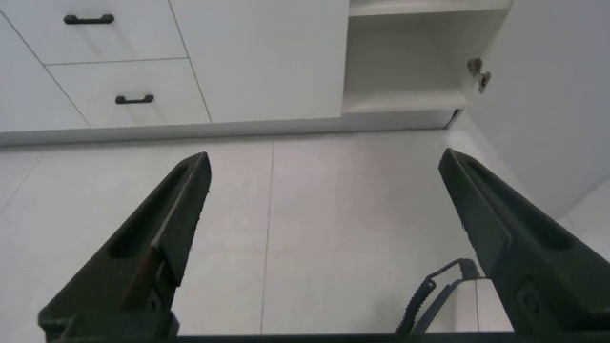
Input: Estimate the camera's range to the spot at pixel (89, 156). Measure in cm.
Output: It's 99.7 centimetres away.
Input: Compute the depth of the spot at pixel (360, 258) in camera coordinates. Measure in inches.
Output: It's roughly 29.5 inches from the lens.
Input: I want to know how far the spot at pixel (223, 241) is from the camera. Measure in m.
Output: The depth is 0.792 metres.
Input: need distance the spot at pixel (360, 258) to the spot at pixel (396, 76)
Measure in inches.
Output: Close to 23.4 inches.
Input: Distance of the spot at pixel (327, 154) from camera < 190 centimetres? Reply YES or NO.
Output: YES
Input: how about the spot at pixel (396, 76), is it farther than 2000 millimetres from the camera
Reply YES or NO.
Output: NO
